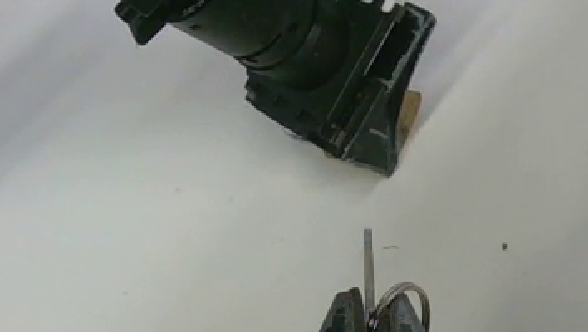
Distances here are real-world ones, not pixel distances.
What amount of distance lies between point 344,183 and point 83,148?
0.21 metres

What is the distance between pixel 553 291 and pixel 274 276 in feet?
0.58

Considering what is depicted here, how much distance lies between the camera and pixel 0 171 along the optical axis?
23.18 inches

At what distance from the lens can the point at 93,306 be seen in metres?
0.49

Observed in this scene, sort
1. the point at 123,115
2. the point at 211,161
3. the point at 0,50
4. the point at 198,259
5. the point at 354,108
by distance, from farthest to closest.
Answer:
the point at 0,50, the point at 123,115, the point at 211,161, the point at 198,259, the point at 354,108

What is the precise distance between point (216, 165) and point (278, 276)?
11.1 centimetres

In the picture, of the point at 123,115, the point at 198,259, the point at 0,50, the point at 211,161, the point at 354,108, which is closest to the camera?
the point at 354,108

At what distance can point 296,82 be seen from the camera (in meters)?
0.41

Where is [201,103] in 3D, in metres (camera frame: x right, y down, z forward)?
(-0.070, -0.048, 0.584)

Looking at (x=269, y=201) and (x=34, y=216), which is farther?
(x=34, y=216)

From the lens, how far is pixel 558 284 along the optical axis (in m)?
0.42

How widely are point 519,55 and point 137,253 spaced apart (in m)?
0.32

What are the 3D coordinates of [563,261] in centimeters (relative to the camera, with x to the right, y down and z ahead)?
(16.9, 5.9, 42.8)

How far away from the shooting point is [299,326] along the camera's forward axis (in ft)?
1.46

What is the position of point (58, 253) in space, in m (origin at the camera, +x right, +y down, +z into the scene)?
(-0.163, 0.062, 0.525)

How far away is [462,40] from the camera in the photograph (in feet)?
1.85

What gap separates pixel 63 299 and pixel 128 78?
0.20 m

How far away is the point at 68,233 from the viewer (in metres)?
0.53

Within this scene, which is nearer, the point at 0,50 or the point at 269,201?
the point at 269,201

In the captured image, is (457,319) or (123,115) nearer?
(457,319)

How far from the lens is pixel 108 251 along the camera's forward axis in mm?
516

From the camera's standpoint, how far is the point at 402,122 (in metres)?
0.51

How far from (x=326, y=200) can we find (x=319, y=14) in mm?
150
